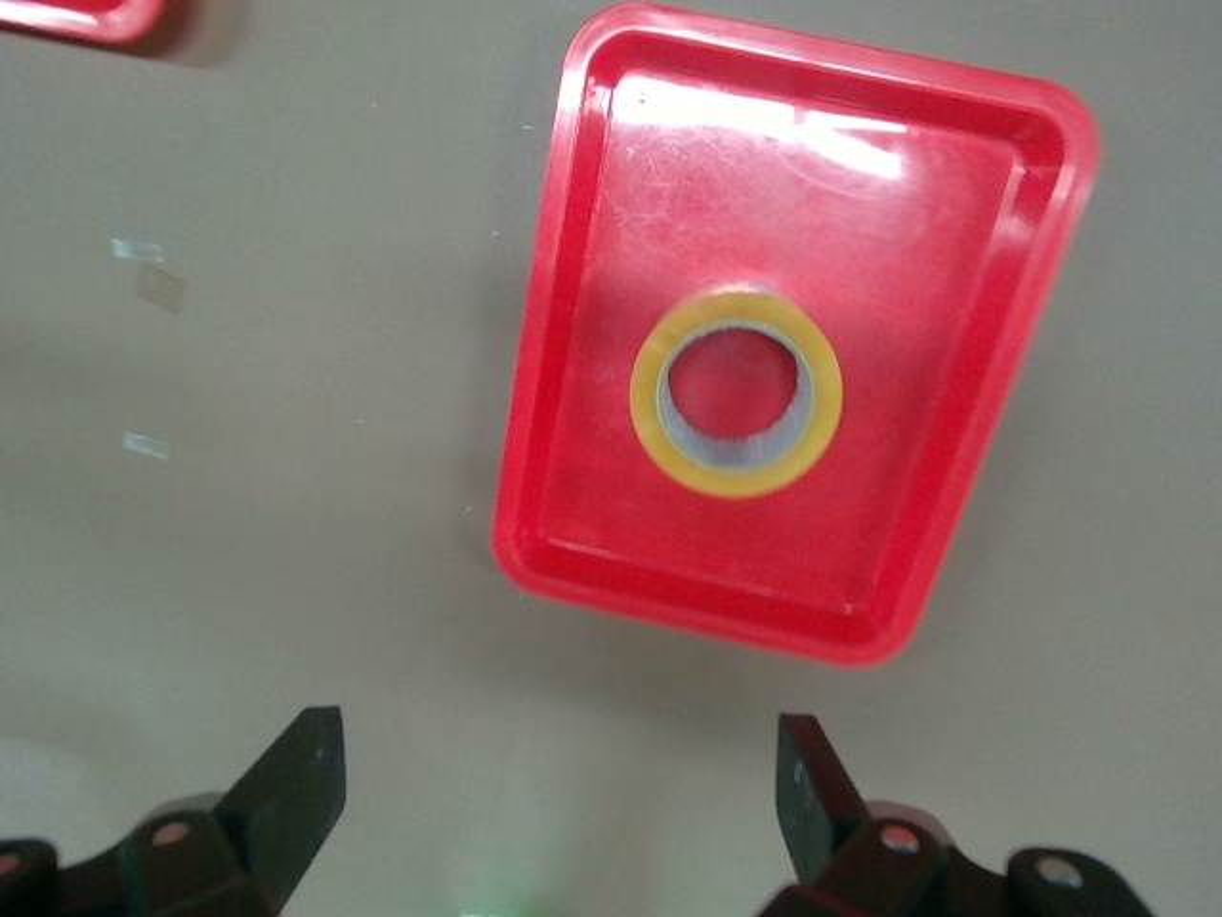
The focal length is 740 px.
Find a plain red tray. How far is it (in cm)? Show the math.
Location: (902, 191)
Edges: (729, 637), (843, 44)
Apparent size = sqrt((843 - 729)^2 + (637 - 44)^2) = 604 px
Real size ≈ 33.2 cm
Depth = focal length * real size / apparent size = 740 * 33.2 / 604 = 40.7 cm
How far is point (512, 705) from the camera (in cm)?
53.6
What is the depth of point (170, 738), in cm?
58.8
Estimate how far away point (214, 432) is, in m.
0.492
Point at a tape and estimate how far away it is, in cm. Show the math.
Location: (718, 467)
Edges: (631, 393), (841, 393)
Apparent size = 841 - 631 = 210 px
Real size ≈ 11.2 cm
Depth = focal length * real size / apparent size = 740 * 11.2 / 210 = 39.5 cm
